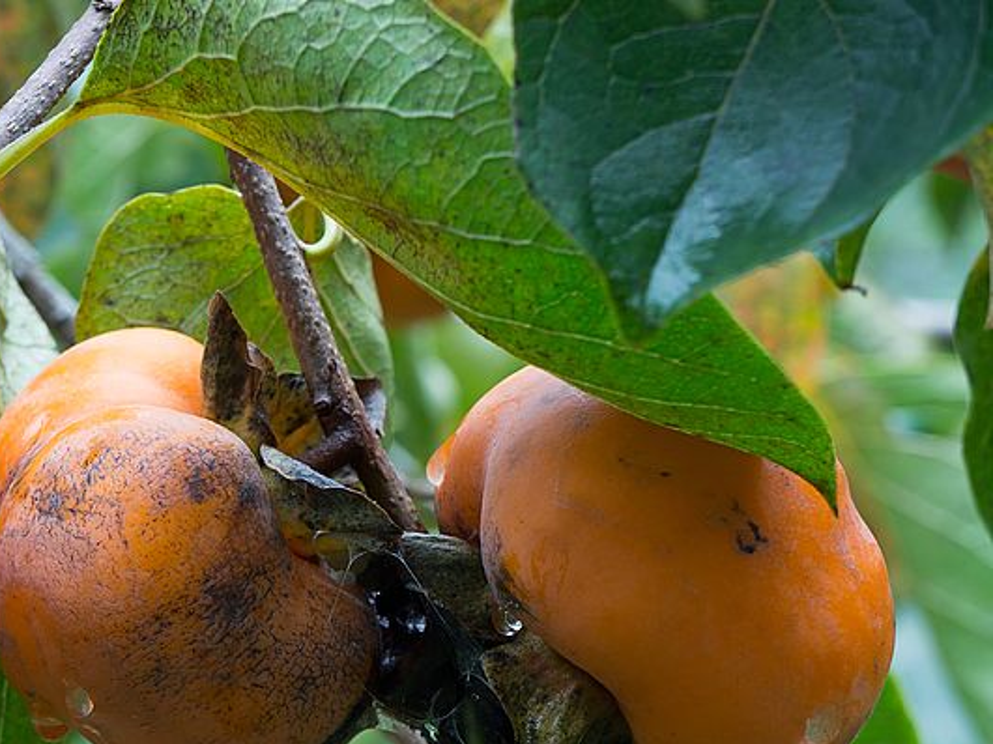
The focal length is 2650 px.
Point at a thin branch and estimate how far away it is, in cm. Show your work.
Position in the image: (318, 346)
Edge pixels: (229, 152), (408, 529)
Size in the image = sqrt((408 - 229)^2 + (529 - 152)^2) = 417 px
True size: about 6.0 cm
Distance = focal length * true size / size in the image = 2650 * 6.0 / 417 = 38.1 cm
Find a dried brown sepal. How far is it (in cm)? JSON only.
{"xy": [554, 715], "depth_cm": 35.3}
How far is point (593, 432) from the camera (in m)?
0.348
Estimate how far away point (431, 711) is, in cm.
36.8
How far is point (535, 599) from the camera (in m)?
0.349
